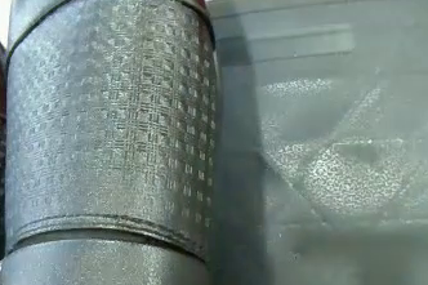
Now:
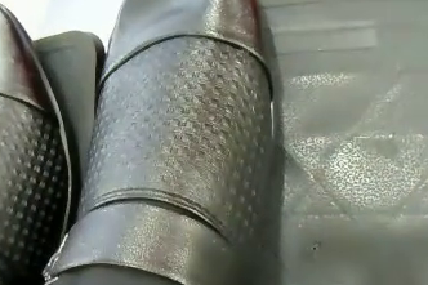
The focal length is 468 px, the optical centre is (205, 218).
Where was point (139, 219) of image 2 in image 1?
moved
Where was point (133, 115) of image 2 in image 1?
moved
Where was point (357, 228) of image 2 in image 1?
[338, 236]
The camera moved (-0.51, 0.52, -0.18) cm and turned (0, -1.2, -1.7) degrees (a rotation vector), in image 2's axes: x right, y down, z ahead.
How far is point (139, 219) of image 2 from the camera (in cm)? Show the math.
Same point in image 1: it moved, so can't triangulate
Estimated depth ~ 14.5 cm
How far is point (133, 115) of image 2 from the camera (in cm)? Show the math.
Same point in image 1: it moved, so can't triangulate
Estimated depth ~ 16.8 cm
